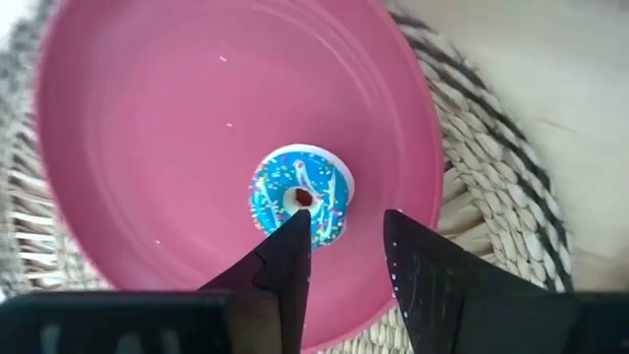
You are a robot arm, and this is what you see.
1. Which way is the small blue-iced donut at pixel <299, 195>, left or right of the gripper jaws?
Left.
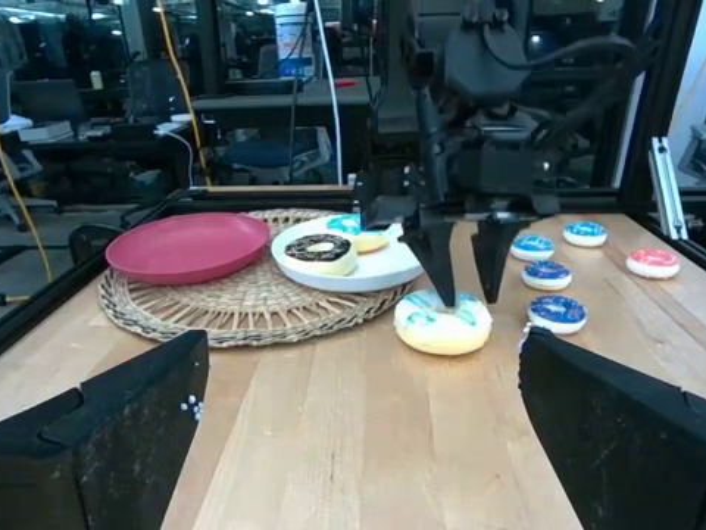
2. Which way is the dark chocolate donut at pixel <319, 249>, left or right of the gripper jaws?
Left.
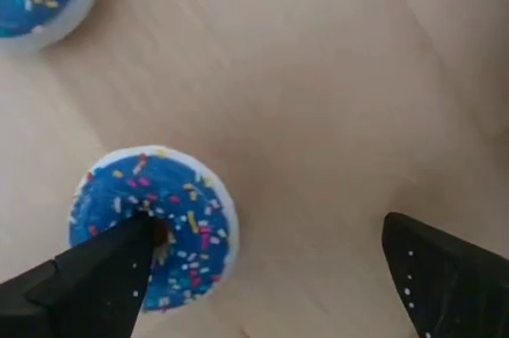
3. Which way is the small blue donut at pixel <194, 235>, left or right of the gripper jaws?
Left.
